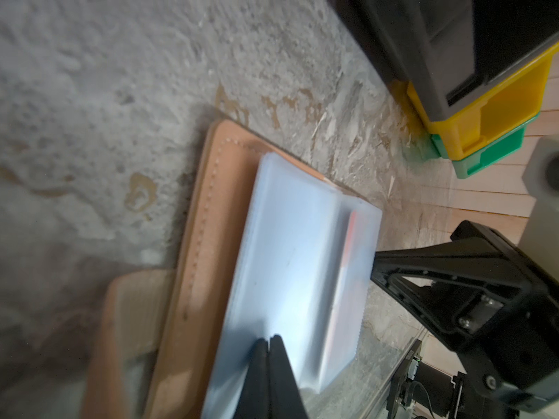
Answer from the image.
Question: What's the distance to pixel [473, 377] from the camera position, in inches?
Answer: It's 6.0 inches away.

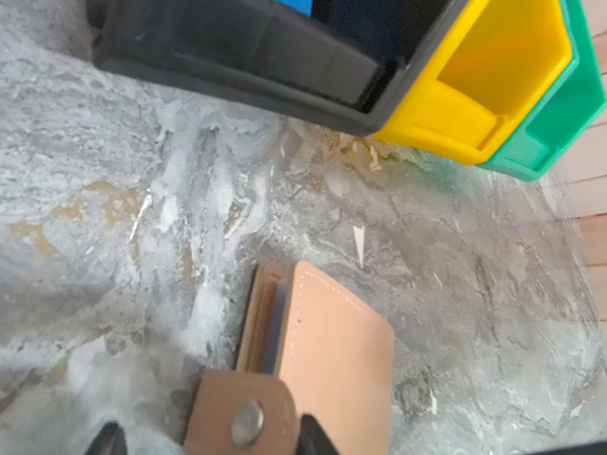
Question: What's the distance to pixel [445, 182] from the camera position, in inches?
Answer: It's 12.4 inches away.

